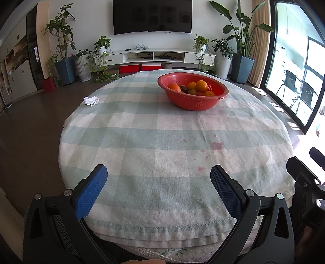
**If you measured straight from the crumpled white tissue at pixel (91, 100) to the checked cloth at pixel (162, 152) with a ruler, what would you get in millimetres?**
259

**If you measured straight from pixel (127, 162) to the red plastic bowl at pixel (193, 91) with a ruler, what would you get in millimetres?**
272

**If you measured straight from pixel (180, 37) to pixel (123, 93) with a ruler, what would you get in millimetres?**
2165

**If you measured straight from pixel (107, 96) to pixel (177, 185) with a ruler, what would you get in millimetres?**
337

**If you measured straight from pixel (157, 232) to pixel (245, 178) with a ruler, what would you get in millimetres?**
166

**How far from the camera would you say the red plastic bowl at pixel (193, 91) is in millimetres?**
349

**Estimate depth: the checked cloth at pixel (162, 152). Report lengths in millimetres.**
217

